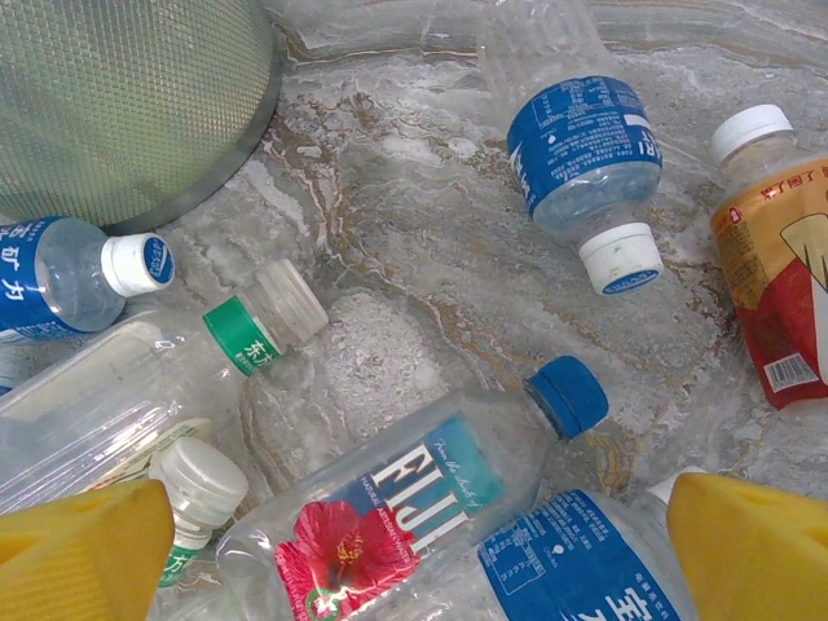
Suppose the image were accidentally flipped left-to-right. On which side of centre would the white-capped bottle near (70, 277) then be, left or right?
Right.

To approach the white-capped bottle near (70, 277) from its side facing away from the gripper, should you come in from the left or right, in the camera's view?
Left.

